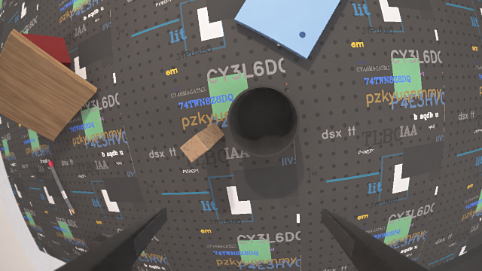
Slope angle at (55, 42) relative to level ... 90 degrees
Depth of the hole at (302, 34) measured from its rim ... 0.5cm
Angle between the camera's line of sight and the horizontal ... 75 degrees
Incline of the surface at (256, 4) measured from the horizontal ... 0 degrees
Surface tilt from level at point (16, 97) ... 51 degrees
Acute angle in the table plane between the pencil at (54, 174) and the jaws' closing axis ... 69 degrees
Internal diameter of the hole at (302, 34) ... 0.6cm
